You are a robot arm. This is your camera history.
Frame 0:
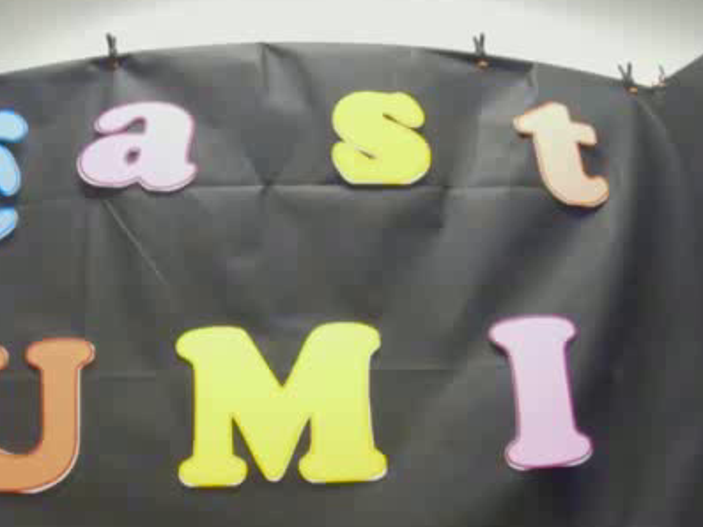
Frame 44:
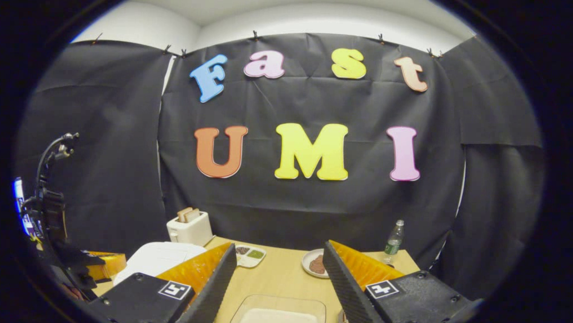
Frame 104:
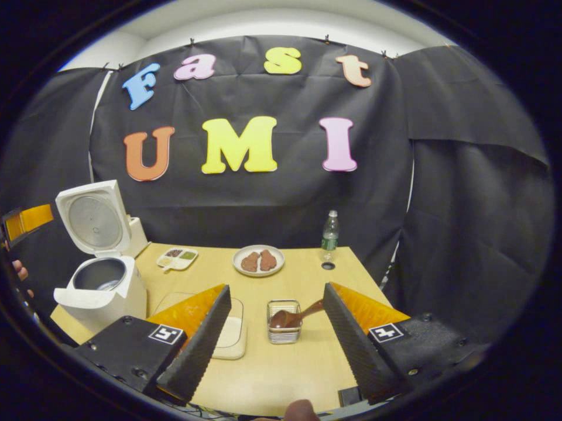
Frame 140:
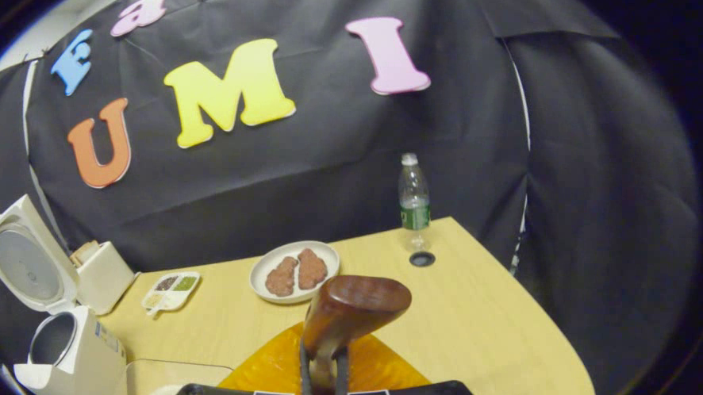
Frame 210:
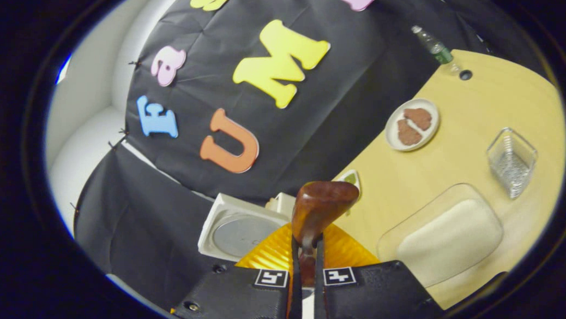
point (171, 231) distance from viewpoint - 35.1 inches.
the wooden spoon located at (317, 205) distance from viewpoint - 3.0 inches.
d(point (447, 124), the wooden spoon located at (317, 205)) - 20.3 inches.
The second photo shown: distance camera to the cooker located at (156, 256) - 13.1 inches.
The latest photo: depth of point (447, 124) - 12.4 inches.
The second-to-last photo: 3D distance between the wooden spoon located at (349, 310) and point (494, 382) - 12.8 inches.
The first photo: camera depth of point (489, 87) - 52.2 inches.
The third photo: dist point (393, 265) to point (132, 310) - 52.5 inches.
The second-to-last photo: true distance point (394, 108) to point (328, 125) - 7.5 inches.
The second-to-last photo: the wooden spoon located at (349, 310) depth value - 2.8 inches.
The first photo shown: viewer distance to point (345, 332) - 39.7 inches.
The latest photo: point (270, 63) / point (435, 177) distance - 28.6 inches.
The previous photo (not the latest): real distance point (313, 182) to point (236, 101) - 13.6 inches.
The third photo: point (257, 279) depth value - 24.1 inches.
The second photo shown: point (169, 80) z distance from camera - 33.7 inches.
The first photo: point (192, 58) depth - 47.4 inches.
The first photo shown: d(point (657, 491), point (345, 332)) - 28.4 inches.
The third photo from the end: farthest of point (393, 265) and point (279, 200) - Point (393, 265).
